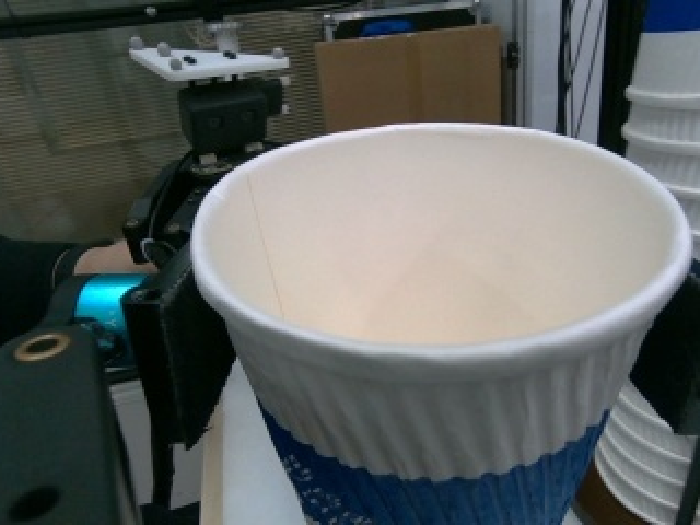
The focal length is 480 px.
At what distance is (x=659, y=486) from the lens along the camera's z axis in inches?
8.04

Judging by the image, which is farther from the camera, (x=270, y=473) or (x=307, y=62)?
(x=307, y=62)

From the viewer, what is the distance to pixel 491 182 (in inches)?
3.79

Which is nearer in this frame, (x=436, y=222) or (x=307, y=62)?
(x=436, y=222)

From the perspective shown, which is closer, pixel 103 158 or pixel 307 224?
pixel 307 224

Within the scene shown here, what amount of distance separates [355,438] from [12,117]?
267.4cm

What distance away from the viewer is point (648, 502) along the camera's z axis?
0.212m

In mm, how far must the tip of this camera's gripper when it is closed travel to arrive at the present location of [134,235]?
160

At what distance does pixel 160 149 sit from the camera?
7.534 ft

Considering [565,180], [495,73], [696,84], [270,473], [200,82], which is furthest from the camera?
[495,73]

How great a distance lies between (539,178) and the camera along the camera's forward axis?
0.300ft

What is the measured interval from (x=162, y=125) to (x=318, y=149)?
2.405m

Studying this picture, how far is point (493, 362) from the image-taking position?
5.0 centimetres

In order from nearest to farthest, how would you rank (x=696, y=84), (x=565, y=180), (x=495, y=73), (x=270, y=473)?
(x=565, y=180) < (x=696, y=84) < (x=270, y=473) < (x=495, y=73)

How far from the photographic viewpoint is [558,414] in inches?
2.32

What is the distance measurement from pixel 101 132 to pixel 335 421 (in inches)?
99.91

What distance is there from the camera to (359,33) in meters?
1.952

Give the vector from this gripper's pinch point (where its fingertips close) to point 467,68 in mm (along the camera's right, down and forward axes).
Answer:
(450, -773, 1740)

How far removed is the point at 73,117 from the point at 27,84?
0.208m

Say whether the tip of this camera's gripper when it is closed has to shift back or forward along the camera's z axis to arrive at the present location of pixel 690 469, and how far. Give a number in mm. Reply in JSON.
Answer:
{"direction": "forward", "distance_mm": 72}

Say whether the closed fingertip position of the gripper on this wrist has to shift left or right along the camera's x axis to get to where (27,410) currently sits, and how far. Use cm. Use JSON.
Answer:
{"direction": "left", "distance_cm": 5.2}

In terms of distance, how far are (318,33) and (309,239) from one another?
2.341 m

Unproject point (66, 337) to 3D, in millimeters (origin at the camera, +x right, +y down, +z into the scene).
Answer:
(-38, 10, 67)

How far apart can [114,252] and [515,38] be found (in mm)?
1965

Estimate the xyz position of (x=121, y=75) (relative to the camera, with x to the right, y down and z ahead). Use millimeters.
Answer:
(-1016, -836, 2175)

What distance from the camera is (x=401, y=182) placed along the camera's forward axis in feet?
0.325

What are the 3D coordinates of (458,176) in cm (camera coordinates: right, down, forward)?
(2.3, -1.8, 9.8)
